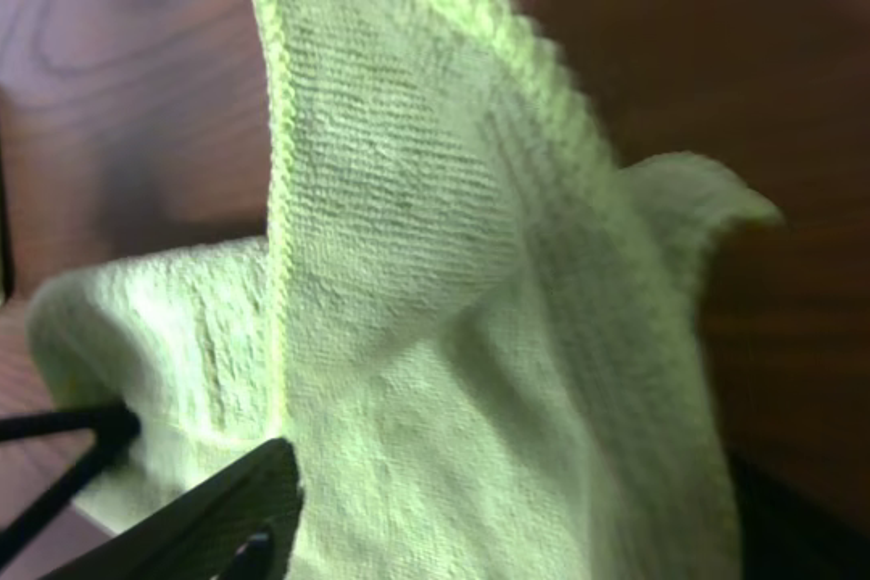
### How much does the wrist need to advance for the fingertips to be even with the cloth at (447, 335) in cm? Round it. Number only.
3

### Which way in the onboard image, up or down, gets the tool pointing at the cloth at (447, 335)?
up

